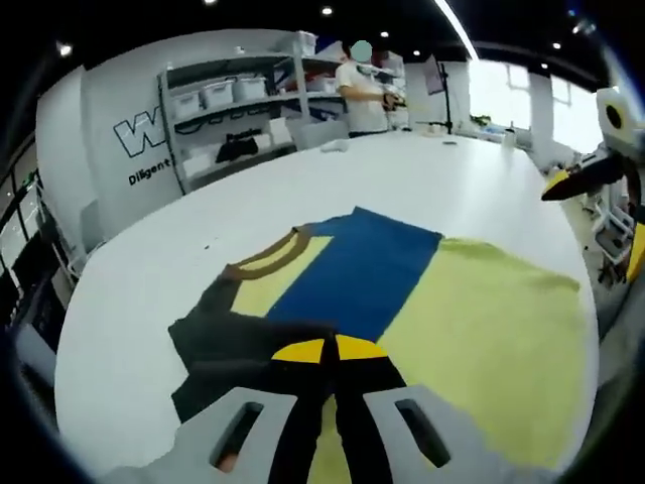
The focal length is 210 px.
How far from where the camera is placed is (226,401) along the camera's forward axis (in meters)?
0.048

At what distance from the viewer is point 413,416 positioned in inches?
1.72

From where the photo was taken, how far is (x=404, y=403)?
0.157 ft
